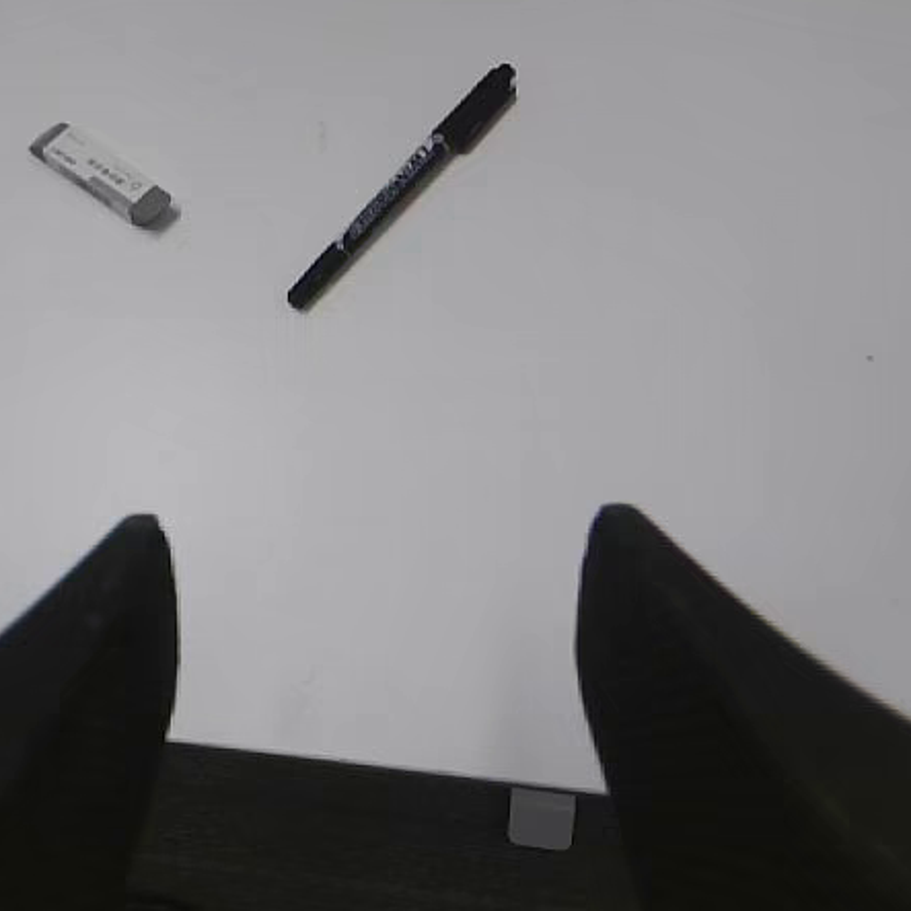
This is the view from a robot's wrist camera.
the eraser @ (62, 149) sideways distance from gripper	5 inches to the left
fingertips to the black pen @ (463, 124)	12 inches
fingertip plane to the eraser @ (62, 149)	11 inches
